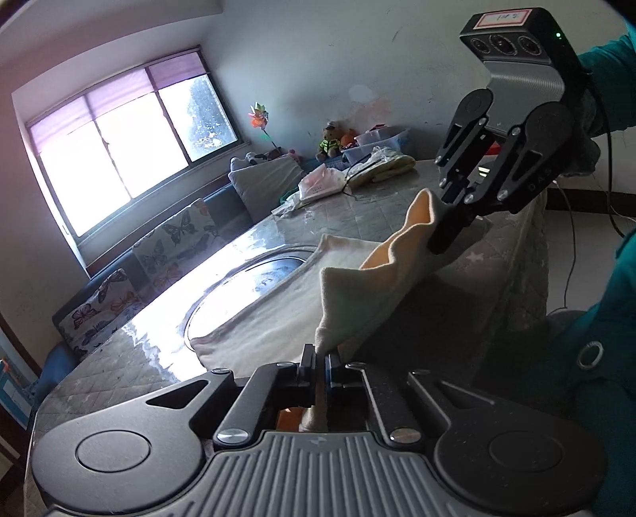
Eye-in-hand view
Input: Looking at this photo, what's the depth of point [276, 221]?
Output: 0.8 m
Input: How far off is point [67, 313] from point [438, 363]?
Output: 2.2 m
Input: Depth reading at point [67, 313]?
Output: 1.4 m
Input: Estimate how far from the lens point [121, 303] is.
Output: 1.6 m
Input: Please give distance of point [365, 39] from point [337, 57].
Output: 0.3 m
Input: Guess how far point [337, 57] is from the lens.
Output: 1.7 m
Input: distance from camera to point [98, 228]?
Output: 2.1 m
